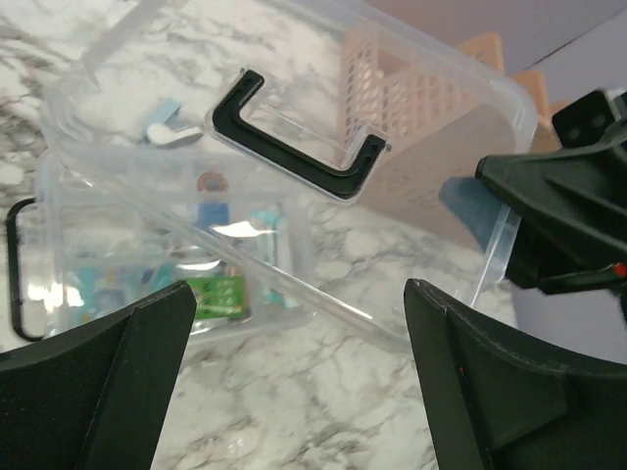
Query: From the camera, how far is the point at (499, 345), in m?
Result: around 0.082 m
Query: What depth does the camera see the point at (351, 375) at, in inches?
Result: around 20.0 in
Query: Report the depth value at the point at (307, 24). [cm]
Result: around 63.5 cm
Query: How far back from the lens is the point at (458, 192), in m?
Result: around 0.202 m
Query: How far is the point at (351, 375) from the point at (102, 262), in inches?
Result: around 13.0 in
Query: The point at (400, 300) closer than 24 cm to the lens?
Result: no
